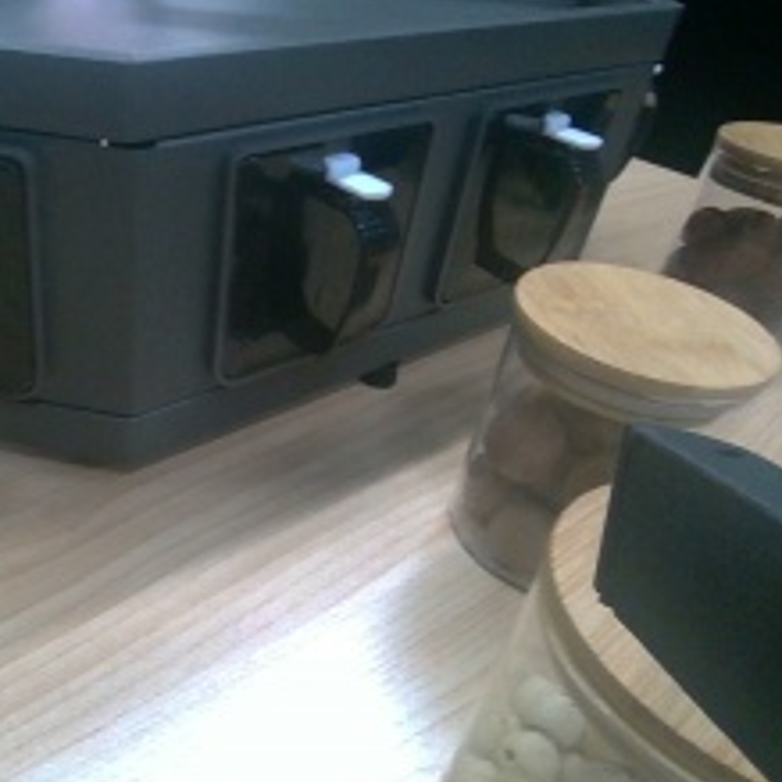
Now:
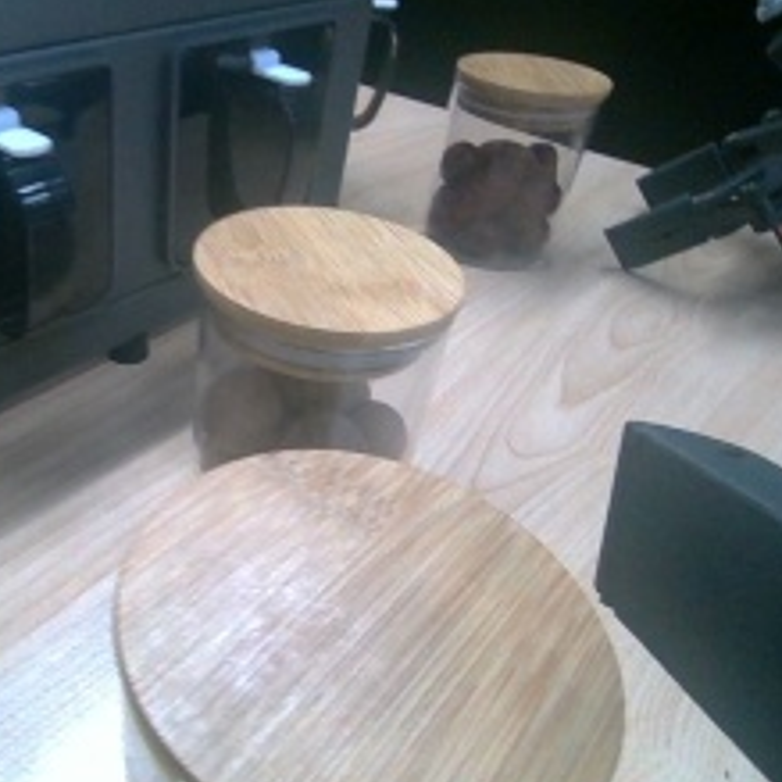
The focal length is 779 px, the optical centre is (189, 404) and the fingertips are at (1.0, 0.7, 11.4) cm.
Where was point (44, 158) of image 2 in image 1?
[382, 201]
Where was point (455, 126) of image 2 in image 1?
[705, 191]
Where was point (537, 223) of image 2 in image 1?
out of view
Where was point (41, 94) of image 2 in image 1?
[378, 145]
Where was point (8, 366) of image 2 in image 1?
[294, 376]
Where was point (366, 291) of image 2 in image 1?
[686, 348]
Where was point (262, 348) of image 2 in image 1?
[581, 389]
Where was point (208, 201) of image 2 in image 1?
[477, 247]
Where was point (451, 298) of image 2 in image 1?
[772, 363]
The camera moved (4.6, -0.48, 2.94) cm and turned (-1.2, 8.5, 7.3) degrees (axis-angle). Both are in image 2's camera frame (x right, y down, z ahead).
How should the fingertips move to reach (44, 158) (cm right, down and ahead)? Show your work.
Match in image 1: (382, 201)
Lens distortion: small
Corrected for the turn = (382, 201) rotated by (1.2, -8.5, -7.3) degrees = (236, 173)
Disparity in x = 236 − 44 = 192 px
Pixels from centre = 236 − 189 = 47 px
Depth = (focal length × move right − pixels from centre × move ahead) ÷ disparity = (779 × 4.6 − 47 × 2.94) ÷ 192 = (3583.4 − 138.18) ÷ 192 = 3445.22 ÷ 192 = 17.9 cm
Right of the camera = (x − centre x) × depth ÷ focal length = (44 − 189) × 17.9 ÷ 779 = -3.3 cm
Down from the camera = (y − centre y) × depth ÷ focal length = (158 − 404) × 17.9 ÷ 779 = -5.7 cm
Offset = (right, down, depth) − fingertips = (-3.3, -5.7, 17.9) − (1.0, 0.7, 11.4) = (-4.3, -6.4, 6.5) cm
Would closing now pinch that exact spot? no
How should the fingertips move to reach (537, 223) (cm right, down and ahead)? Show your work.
Match in image 1: out of view, so can't triangulate
Estimated depth ≈ 32.8 cm
Right of the camera ≈ 14.8 cm
Down from the camera ≈ -7.7 cm
Offset = (right, down, depth) − fingertips = (14.8, -7.7, 32.8) − (1.0, 0.7, 11.4) = (13.8, -8.4, 21.4) cm
Would closing now pinch that exact spot? no
